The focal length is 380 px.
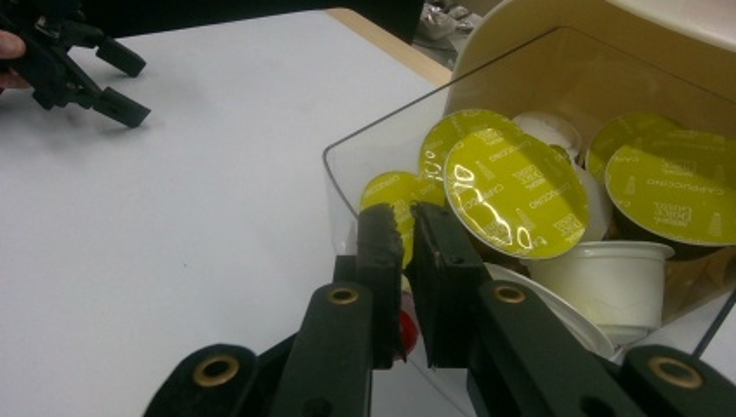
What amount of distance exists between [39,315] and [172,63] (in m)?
0.315

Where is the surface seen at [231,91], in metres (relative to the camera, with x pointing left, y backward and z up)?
(0.149, -0.417, 0.131)

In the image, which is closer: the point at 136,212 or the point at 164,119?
the point at 136,212

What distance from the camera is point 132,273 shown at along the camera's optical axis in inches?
10.06

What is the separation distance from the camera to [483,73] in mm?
173

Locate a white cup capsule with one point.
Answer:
(611, 275)

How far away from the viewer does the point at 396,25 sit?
1385 millimetres

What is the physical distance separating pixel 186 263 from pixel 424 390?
183mm

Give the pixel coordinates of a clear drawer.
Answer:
[387,145]

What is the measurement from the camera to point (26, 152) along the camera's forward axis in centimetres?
31.3

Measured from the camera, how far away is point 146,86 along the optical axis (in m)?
0.401

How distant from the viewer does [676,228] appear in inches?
4.95

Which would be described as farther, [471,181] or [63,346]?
[63,346]

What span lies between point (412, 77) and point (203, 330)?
0.401 metres

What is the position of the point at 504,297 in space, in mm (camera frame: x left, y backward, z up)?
(-27, -74, -17)

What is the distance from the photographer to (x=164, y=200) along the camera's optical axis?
11.85 inches

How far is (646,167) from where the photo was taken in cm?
14.3
